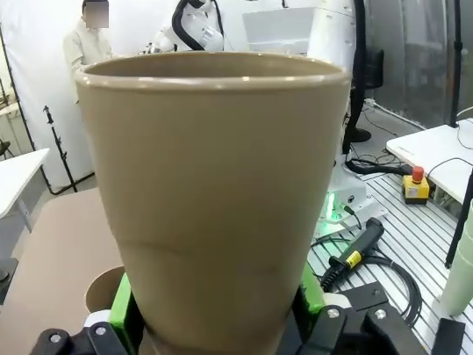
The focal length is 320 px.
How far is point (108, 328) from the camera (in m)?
0.093
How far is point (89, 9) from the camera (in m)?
2.094
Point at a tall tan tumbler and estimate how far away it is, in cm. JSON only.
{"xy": [216, 145], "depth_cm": 6.0}
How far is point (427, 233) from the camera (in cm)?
69.3
